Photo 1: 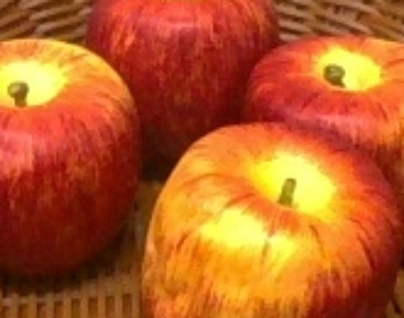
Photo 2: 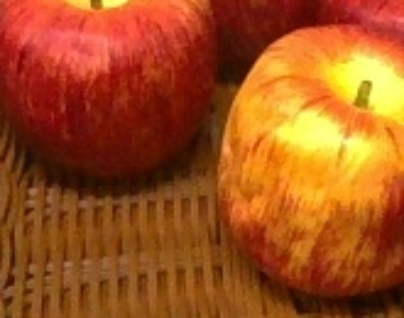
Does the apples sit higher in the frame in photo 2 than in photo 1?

yes

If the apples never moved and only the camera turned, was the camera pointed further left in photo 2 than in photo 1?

yes

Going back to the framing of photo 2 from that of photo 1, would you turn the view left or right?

left

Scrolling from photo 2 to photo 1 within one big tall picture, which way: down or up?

up

